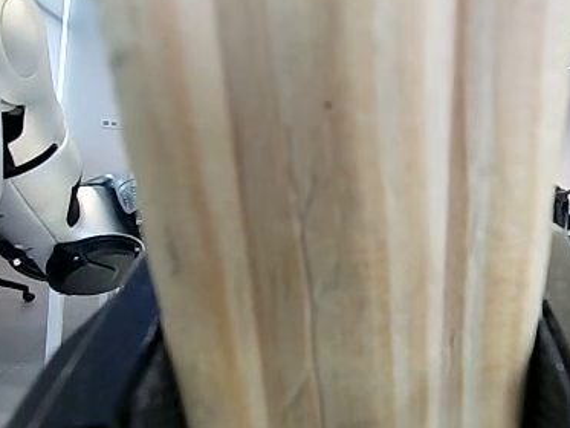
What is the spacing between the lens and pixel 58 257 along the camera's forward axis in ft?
1.401

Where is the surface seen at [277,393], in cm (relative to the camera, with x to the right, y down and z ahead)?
(-0.1, 2.3, 6.2)

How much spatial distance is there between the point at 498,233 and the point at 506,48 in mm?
22

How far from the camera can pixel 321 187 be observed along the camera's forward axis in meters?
0.055

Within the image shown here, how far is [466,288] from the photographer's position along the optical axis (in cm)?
5.5

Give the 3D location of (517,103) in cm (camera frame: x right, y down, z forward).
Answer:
(2.7, -1.3, 5.1)

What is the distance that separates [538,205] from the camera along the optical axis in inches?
2.10

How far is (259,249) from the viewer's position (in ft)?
0.188

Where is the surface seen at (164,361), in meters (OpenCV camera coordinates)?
(-0.014, 0.018, 0.061)

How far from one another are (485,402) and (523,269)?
19mm

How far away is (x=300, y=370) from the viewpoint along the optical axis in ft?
0.199

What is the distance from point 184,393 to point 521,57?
0.193 ft

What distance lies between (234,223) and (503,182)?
3.3cm

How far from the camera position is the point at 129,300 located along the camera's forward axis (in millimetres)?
66

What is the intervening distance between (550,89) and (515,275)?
0.076ft

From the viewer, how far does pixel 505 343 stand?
0.057m

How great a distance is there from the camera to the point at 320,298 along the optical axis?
0.189 ft
